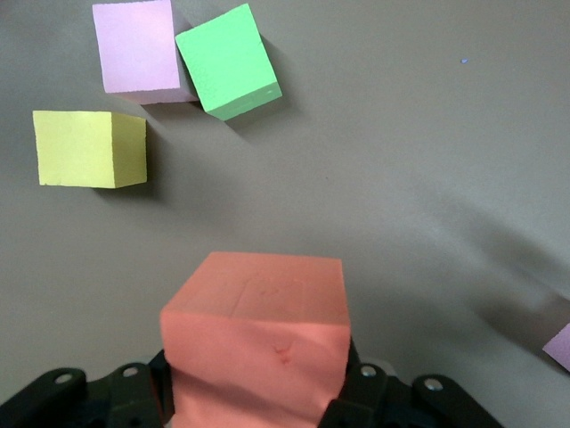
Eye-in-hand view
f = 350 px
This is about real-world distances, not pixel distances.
- line length the point at 506,164 to the point at 538,278: 12cm.
- Distance (the point at 247,348, the point at 98,20): 27cm.
- viewer distance to the point at 538,278: 35cm.
